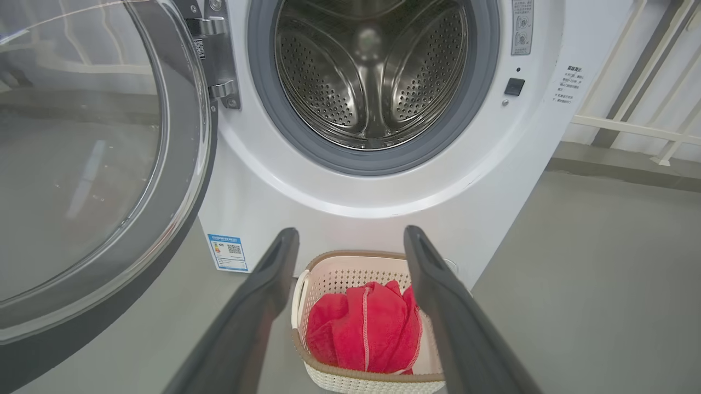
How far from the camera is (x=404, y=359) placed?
393 millimetres

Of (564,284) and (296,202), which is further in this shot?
(564,284)

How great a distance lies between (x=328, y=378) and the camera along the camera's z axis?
35.5 cm

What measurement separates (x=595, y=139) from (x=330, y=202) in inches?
59.50

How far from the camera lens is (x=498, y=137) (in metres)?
0.406

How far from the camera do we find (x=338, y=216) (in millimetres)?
492

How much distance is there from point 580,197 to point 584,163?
0.298m

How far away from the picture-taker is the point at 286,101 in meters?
0.412

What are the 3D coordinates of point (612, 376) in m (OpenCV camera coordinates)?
(0.508, 0.363, 0.489)

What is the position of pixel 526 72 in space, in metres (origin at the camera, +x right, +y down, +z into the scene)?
(0.236, -0.158, 0.353)

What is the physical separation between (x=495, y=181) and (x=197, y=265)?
2.154 ft

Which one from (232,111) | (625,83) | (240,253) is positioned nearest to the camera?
(232,111)

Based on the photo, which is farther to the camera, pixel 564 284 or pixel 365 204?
pixel 564 284

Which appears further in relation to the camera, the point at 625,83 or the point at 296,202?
the point at 625,83

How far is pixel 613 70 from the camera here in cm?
113.1

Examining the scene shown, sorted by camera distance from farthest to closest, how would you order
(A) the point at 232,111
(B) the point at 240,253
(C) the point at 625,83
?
1. (C) the point at 625,83
2. (B) the point at 240,253
3. (A) the point at 232,111

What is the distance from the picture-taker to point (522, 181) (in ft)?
1.416

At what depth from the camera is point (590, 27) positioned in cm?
30.6

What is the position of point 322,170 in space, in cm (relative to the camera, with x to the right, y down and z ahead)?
(-4.8, -3.4, 45.9)

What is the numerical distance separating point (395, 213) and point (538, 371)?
1.320 feet

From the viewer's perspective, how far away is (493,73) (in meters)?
0.356

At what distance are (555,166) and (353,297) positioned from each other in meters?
1.237

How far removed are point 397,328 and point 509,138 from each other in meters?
0.332
